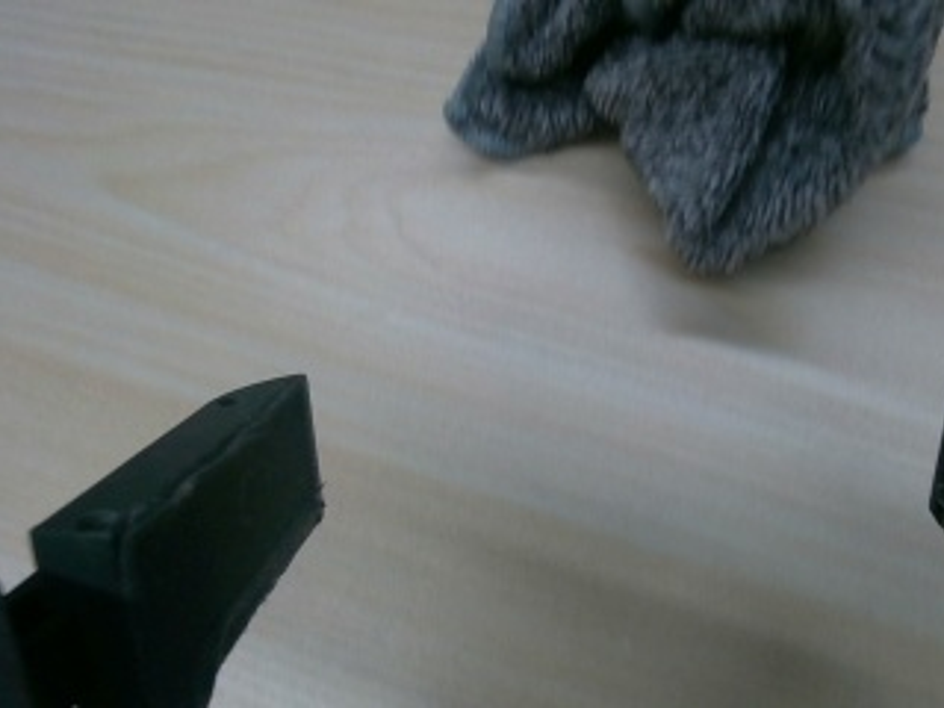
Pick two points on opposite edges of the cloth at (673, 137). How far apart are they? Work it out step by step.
Actual size ≈ 12.1 cm
Edge pixels: (461, 137), (918, 137)
Apparent size = 918 - 461 = 457 px
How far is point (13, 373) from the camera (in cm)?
16.4
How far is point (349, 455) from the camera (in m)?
0.146
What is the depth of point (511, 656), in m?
0.126
